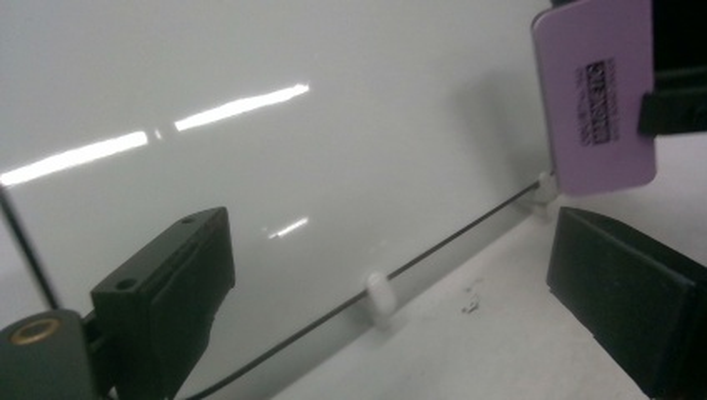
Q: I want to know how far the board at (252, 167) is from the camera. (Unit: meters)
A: 0.170 meters
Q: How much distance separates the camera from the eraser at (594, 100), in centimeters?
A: 19.7 centimeters
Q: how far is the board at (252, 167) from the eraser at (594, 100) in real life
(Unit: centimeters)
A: 18.5 centimeters
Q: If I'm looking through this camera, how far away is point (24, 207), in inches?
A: 5.1 inches
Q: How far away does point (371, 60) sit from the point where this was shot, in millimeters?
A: 210 millimeters
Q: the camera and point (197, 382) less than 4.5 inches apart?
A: no
